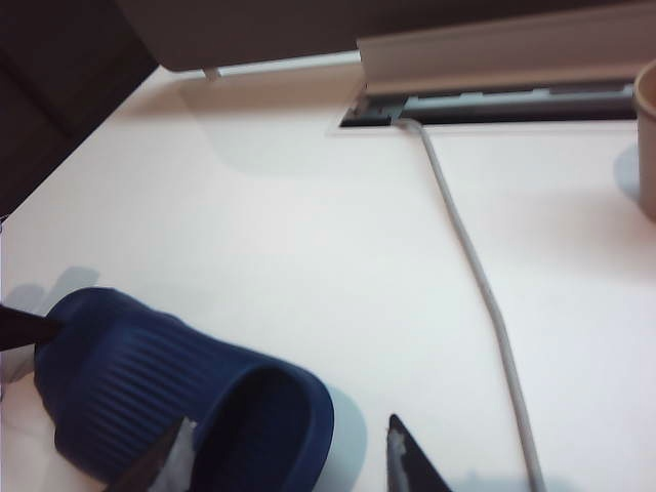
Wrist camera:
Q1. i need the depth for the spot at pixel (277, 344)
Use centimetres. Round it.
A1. 38 cm

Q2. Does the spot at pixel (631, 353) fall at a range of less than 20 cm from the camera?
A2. no

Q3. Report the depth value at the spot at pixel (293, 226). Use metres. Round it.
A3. 0.47 m

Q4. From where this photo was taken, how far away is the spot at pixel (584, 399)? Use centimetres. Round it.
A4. 27 cm

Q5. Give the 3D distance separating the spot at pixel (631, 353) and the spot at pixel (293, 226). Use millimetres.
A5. 302 mm

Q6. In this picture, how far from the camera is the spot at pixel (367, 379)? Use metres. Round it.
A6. 0.33 m

